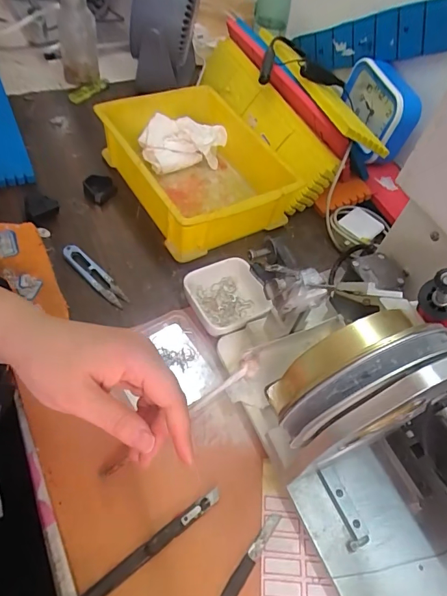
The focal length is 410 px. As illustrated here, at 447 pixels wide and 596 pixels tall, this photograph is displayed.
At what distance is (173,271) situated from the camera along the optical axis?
1.614ft

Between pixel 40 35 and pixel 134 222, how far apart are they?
0.474 m

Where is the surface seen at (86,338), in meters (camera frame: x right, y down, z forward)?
(-0.091, 0.027, 0.276)

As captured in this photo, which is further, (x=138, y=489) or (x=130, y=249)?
(x=130, y=249)

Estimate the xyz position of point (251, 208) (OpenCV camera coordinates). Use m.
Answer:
(0.032, -0.104, 0.479)

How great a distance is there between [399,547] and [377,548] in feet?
0.064

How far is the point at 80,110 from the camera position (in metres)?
0.659

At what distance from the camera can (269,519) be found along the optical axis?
351 mm

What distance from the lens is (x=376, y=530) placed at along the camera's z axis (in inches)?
13.41

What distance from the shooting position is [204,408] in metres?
0.399

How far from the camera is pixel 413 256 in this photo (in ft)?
1.257

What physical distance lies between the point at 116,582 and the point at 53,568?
50 millimetres

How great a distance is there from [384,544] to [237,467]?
13.2cm

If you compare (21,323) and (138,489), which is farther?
(138,489)

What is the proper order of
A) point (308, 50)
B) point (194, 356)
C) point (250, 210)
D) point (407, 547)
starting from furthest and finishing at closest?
point (308, 50) → point (250, 210) → point (194, 356) → point (407, 547)

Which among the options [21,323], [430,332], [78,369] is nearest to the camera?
[430,332]

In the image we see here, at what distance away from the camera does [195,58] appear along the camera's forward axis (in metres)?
0.847

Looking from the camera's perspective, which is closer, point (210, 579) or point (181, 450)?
point (181, 450)

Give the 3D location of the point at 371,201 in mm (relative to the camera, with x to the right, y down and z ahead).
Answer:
(216, -140, 602)

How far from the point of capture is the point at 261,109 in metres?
0.665

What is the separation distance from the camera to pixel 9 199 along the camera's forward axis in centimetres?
51.0

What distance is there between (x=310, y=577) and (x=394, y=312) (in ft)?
0.749

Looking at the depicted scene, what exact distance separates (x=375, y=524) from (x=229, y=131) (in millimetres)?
528
